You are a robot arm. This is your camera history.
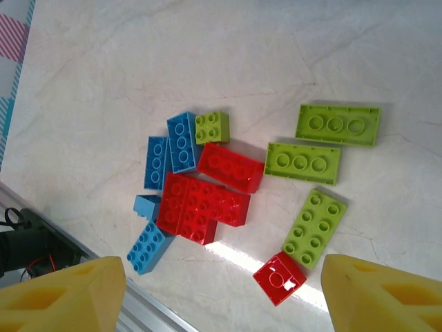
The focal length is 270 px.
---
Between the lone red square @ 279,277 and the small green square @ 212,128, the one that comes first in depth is the lone red square.
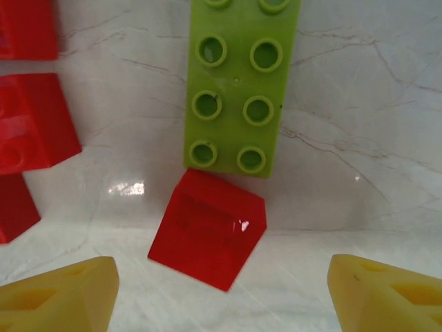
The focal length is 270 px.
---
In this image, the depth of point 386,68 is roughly 87mm.
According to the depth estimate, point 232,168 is 93mm from the camera.
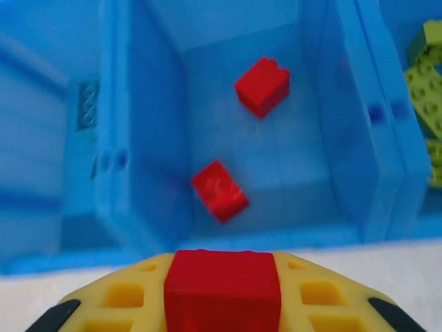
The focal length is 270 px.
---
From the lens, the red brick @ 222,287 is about 59mm away.
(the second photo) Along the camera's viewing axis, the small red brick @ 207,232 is 89mm out.
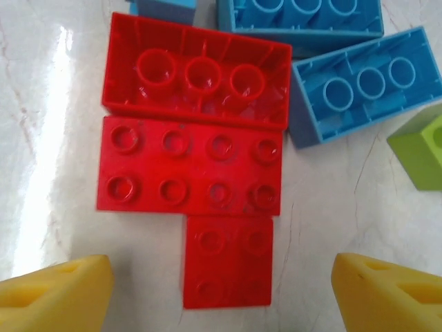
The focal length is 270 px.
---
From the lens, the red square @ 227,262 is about 93mm away.
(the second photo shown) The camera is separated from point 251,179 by 105mm.
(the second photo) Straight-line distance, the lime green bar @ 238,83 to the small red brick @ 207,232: 48mm.
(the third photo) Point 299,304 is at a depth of 60mm.
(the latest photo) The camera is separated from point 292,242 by 118mm.
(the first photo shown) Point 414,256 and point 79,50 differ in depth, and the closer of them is point 414,256.
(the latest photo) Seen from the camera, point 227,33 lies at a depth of 95mm.
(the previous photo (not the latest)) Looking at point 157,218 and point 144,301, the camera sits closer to point 144,301.
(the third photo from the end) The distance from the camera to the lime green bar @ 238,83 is 84mm.
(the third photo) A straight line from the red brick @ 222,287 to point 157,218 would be 130mm long.
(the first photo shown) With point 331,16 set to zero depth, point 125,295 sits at 113mm.
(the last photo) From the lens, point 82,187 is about 103mm away.
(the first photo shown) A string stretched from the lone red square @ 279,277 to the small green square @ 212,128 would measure 154mm.
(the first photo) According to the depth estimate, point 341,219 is 229mm from the camera.
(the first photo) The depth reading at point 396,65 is 216mm.
